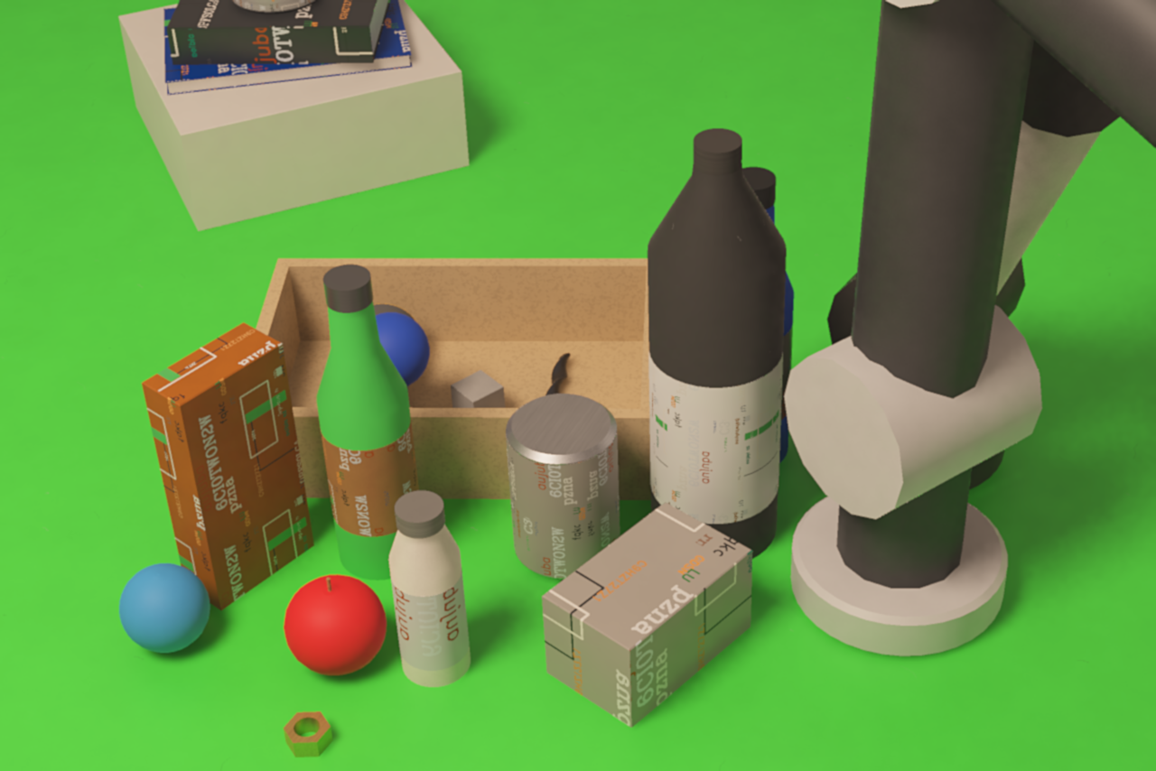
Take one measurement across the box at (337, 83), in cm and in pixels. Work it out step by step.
Physical span ≈ 29.9 cm
Edge pixels: (146, 126), (451, 58)
Span in pixels = √((451 - 146)² + (126 - 58)²) = 312 px
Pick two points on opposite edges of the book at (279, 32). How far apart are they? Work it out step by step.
Physical span ≈ 18.6 cm
Edge pixels: (167, 32), (381, 32)
Span in pixels = 381 - 167 = 214 px
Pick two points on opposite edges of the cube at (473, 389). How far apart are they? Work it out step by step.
Physical span ≈ 3.9 cm
Edge pixels: (451, 389), (503, 389)
Span in pixels = 503 - 451 = 52 px
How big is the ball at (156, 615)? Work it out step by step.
Physical span ≈ 5.7 cm
Edge pixels: (133, 639), (196, 576)
Span in pixels = √((196 - 133)² + (639 - 576)²) = 89 px
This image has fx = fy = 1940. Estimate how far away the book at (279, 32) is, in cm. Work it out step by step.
Depth = focal length × physical span / span in pixels = 1940 × 18.6 / 214 = 168.6 cm
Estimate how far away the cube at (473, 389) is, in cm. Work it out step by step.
Depth = focal length × physical span / span in pixels = 1940 × 3.9 / 52 = 145.5 cm
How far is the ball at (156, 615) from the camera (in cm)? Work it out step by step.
Depth = focal length × physical span / span in pixels = 1940 × 5.7 / 89 = 124.2 cm
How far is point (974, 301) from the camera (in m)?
1.124
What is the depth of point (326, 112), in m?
1.680
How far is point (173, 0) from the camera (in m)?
2.065
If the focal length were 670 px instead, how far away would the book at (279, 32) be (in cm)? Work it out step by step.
Depth = focal length × physical span / span in pixels = 670 × 18.6 / 214 = 58.2 cm
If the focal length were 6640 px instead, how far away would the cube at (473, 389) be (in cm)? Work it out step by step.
Depth = focal length × physical span / span in pixels = 6640 × 3.9 / 52 = 498.0 cm
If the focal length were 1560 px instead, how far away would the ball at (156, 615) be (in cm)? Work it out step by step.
Depth = focal length × physical span / span in pixels = 1560 × 5.7 / 89 = 99.9 cm
